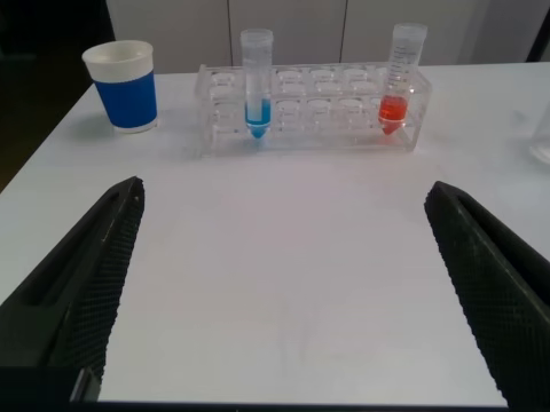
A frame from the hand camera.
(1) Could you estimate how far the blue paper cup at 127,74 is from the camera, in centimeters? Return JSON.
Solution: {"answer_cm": 40.7}
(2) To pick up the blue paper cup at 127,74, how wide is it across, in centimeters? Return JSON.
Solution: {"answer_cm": 6.4}
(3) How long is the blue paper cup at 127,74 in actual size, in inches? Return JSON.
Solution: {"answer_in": 4.3}
